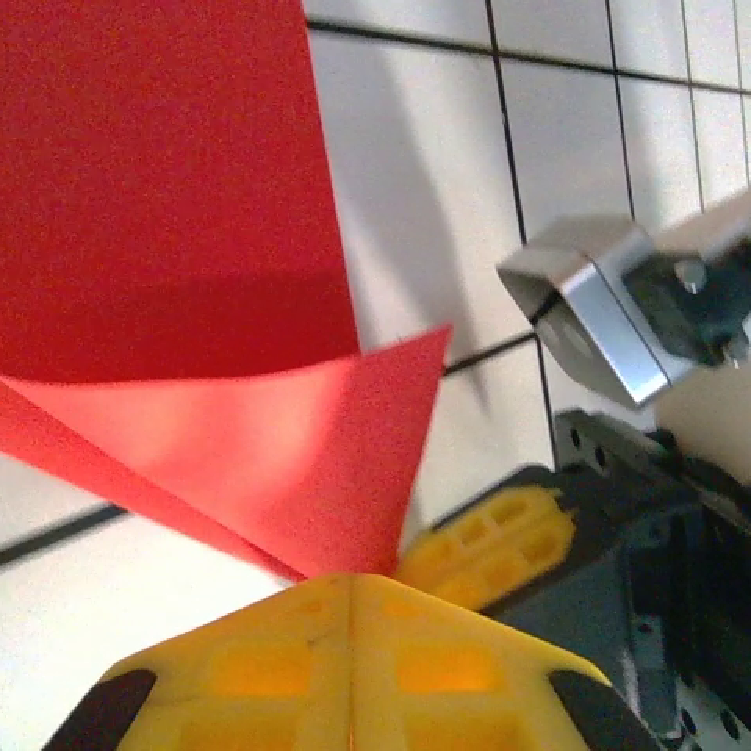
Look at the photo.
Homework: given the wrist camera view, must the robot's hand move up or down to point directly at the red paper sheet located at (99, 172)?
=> Up.
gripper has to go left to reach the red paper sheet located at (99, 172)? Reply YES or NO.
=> YES.
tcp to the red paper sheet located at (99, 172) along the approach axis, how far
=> Around 2.3 in.
